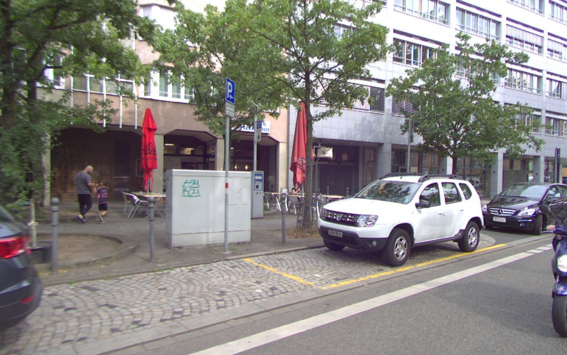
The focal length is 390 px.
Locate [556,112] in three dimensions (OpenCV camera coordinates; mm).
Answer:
(23919, -5474, 34344)

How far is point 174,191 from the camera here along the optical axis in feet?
25.2

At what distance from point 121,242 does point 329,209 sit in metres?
4.28

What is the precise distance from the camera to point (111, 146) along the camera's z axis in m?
19.9

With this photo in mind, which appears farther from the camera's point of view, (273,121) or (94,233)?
(273,121)

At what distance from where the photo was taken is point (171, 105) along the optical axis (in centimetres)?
1877

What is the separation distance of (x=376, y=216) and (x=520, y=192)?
981cm

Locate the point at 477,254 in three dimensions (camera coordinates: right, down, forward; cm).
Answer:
(415, 158, 838)

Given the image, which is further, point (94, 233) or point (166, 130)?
point (166, 130)

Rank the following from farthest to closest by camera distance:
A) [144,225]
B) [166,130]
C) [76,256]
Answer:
[166,130] > [144,225] > [76,256]

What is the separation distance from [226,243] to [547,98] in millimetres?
35770

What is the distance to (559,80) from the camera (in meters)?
34.9

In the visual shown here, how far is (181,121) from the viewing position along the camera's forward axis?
1901cm

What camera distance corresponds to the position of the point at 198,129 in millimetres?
19460

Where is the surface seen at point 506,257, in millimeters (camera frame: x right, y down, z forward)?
(4546, 1568, 7987)

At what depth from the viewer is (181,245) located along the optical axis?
304 inches

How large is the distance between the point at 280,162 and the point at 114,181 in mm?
8579

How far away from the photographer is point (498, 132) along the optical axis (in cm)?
2004

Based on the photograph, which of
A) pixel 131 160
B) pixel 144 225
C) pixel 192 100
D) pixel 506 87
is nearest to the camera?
pixel 144 225

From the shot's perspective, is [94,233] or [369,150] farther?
[369,150]

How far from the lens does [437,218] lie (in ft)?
25.7

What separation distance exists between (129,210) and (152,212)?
31.4ft

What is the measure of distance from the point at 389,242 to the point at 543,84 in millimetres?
34768
